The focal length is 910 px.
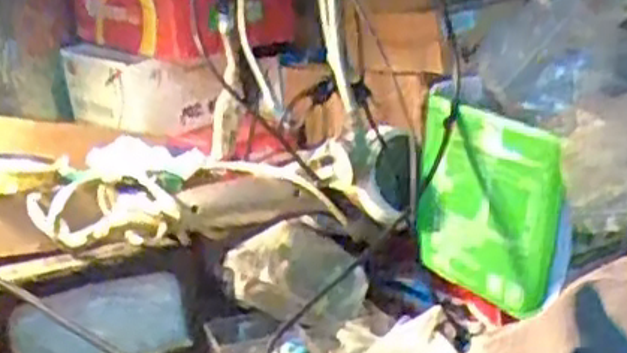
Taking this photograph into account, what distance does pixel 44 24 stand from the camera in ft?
3.742

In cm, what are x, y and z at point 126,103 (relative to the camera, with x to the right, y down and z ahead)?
(-19.0, -7.4, 92.8)

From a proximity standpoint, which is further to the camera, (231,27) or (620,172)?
(231,27)

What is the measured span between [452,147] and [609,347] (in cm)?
37.5

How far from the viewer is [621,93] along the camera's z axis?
60.2 centimetres

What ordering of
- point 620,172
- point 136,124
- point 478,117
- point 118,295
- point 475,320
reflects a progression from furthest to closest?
point 136,124 > point 475,320 > point 118,295 > point 478,117 > point 620,172

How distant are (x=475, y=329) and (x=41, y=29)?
0.692 m

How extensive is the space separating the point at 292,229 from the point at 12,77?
2.407 ft

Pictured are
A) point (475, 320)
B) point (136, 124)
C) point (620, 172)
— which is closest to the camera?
point (620, 172)

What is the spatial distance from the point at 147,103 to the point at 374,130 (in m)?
0.316

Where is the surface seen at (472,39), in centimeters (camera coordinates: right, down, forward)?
(14.5, -12.5, 83.0)

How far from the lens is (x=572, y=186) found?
0.536 metres

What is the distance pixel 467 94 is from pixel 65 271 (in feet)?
1.042

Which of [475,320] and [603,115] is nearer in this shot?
[603,115]

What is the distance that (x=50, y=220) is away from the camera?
2.093ft

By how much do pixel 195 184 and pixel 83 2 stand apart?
38.9 cm

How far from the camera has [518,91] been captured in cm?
63.9

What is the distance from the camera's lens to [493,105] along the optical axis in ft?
2.062

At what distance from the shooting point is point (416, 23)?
2.617 feet

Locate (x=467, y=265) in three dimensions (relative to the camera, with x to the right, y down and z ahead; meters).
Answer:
(0.113, 0.065, 0.668)

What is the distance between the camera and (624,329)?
296mm

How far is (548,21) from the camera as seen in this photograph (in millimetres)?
683
